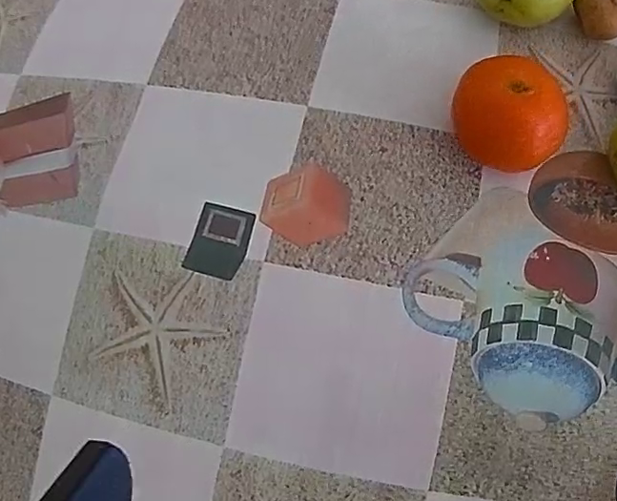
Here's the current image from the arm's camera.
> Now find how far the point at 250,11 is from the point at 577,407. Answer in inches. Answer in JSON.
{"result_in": 7.7}
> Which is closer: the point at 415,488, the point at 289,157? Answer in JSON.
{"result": "point at 415,488"}
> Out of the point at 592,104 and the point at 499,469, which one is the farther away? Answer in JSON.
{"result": "point at 592,104"}
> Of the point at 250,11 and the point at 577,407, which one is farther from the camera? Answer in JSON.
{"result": "point at 250,11"}
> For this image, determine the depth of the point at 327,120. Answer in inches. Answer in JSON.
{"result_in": 8.3}
